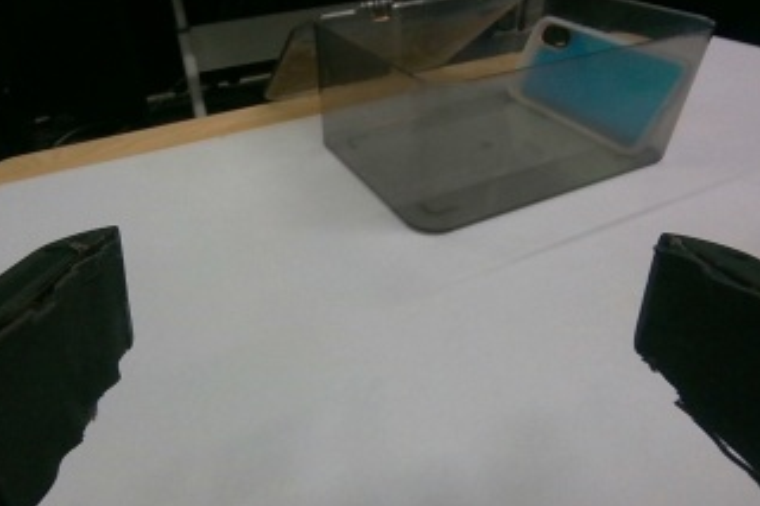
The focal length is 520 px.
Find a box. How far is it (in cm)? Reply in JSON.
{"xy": [504, 91], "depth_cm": 28.3}
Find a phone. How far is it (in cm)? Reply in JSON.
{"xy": [599, 81], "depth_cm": 31.1}
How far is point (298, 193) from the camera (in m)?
0.37
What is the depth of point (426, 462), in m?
0.20
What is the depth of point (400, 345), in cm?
25.4
